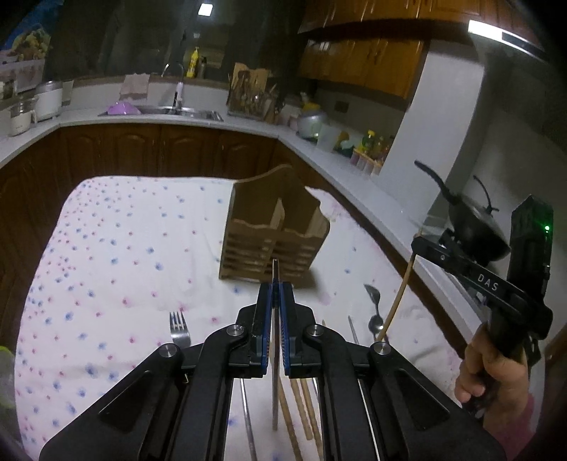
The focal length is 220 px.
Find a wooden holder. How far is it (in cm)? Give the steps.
Pixel: (268, 197)
Edges: (227, 218), (328, 231)
Size in the image = √((328 − 227)² + (231 − 218)²) = 102 px
Physical size ≈ 14.5 cm
Distance = focal length × physical size / size in the image = 220 × 14.5 / 102 = 31.3 cm
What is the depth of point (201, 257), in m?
0.370
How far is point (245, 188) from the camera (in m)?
0.323
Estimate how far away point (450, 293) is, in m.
0.413
